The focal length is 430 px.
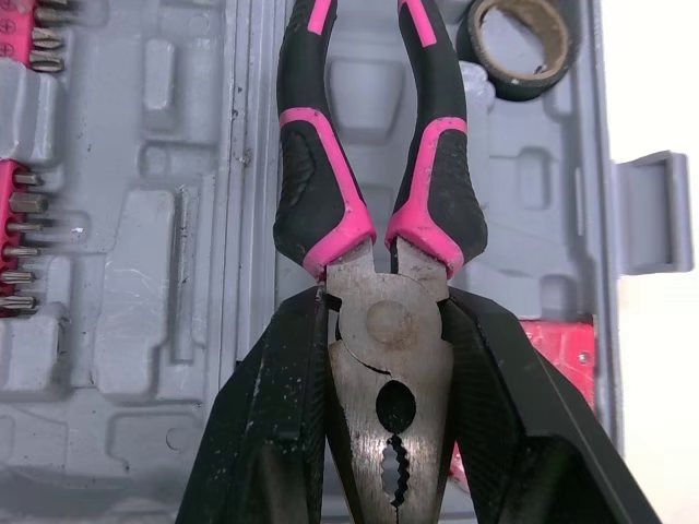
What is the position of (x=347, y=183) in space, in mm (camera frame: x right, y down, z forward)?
(-1, -17, 90)

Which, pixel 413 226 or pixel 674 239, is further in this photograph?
pixel 674 239

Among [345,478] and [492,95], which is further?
[492,95]

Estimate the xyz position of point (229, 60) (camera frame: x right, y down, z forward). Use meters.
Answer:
(-0.039, -0.066, 0.135)

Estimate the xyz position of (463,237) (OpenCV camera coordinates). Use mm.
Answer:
(24, -6, 90)

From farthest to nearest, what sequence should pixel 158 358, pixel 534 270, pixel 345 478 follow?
pixel 534 270, pixel 158 358, pixel 345 478

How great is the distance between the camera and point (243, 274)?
130 millimetres

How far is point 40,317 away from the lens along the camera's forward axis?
0.124 meters

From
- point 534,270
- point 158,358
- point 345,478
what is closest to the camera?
point 345,478

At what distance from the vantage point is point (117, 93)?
0.467ft

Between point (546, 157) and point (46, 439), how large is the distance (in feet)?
0.629

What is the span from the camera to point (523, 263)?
0.501ft

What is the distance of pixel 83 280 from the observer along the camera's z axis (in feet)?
0.431

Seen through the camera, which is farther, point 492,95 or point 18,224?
point 492,95

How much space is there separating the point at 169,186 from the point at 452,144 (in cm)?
9.2

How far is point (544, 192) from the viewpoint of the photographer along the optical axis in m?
0.156

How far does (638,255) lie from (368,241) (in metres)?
0.109

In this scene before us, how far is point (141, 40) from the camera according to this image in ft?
0.480

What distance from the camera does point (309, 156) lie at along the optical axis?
93 mm

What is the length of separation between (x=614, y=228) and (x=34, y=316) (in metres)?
0.188

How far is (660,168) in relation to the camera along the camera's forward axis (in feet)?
0.459

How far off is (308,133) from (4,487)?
0.132 m
